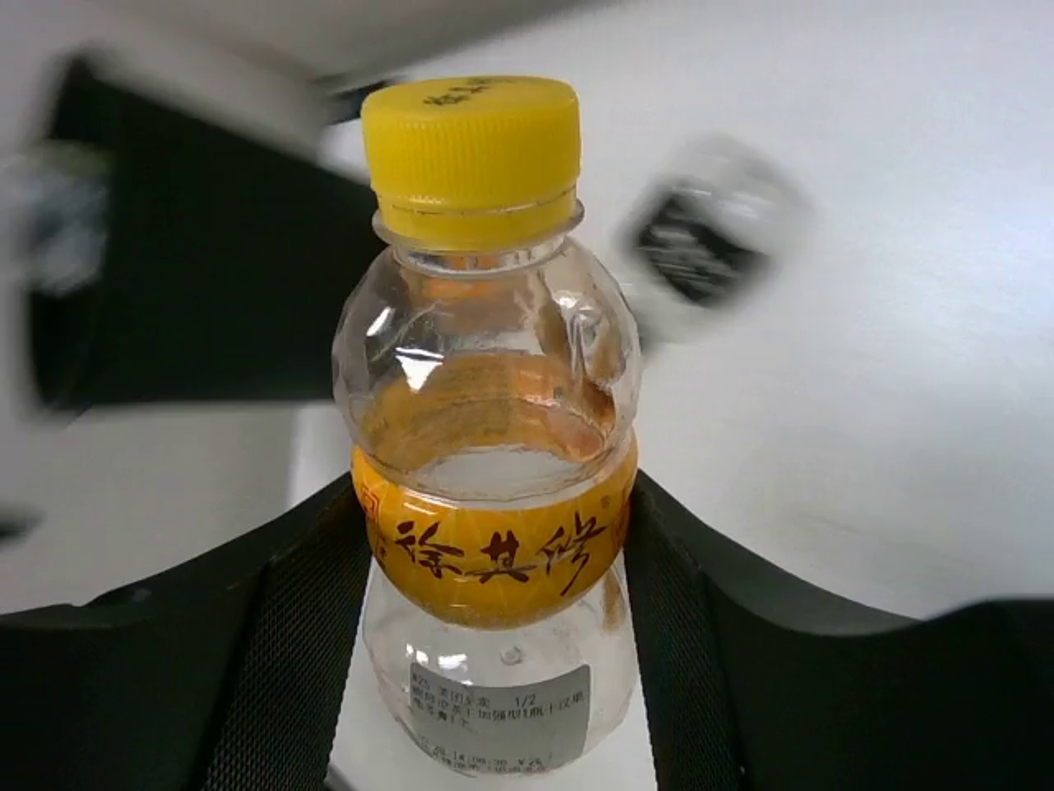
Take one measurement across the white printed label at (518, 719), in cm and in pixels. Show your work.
Real span ≈ 3.5 cm
Edges: (411, 717), (586, 721)
Span in the image = √((586 - 411)² + (721 - 717)²) = 175 px
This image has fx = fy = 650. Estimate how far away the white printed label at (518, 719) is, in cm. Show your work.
Distance from the camera = focal length · real span / span in the image = 650 · 3.5 / 175 = 13.0 cm
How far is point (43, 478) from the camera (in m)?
0.64
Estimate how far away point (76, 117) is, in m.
0.44
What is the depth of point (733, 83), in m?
0.37
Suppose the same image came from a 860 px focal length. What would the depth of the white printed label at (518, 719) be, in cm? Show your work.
Distance from the camera = focal length · real span / span in the image = 860 · 3.5 / 175 = 17.2 cm
